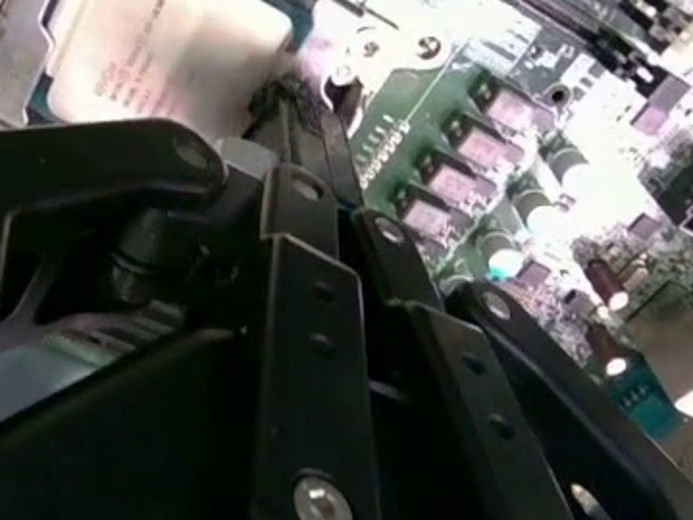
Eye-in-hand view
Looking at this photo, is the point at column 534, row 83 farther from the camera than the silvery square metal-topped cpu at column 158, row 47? yes
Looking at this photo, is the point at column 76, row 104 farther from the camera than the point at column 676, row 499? yes
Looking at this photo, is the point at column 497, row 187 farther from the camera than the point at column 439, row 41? yes
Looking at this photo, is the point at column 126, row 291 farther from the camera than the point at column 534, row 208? no
